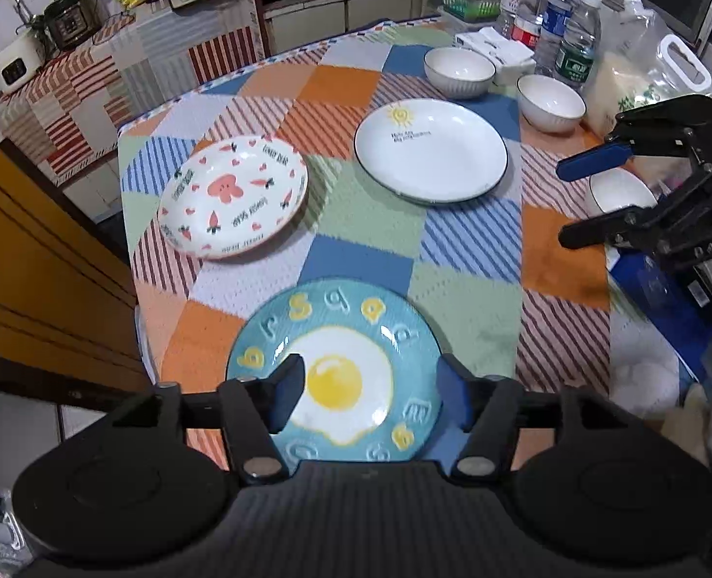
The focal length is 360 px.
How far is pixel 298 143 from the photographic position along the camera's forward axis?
0.493 meters

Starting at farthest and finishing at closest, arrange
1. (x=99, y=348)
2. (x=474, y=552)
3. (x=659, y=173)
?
(x=99, y=348) → (x=659, y=173) → (x=474, y=552)

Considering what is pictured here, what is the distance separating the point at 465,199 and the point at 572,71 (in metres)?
0.355

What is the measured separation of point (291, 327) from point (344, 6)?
1.441 meters

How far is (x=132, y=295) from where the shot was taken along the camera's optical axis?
0.683m

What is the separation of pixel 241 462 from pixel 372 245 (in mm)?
362

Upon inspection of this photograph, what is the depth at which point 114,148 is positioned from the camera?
116.3 cm

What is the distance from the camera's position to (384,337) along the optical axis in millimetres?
356

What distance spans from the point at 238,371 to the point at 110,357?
0.374 meters

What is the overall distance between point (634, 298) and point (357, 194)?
1.249 ft

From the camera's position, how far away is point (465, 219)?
1.388 ft

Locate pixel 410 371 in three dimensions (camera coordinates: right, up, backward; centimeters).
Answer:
(5.1, -7.7, -33.3)

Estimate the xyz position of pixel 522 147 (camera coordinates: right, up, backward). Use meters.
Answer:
(0.249, 0.211, -0.476)

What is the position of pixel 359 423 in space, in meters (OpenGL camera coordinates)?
(0.003, -0.124, -0.321)

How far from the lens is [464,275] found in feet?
1.279

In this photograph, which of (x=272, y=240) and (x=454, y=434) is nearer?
(x=454, y=434)

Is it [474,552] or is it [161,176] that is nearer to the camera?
[474,552]

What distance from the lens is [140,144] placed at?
526mm

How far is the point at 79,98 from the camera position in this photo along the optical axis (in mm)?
898

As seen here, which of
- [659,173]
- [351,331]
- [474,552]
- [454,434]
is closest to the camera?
[474,552]

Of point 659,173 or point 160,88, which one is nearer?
point 659,173

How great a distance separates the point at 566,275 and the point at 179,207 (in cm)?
49.4

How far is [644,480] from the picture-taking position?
0.142ft
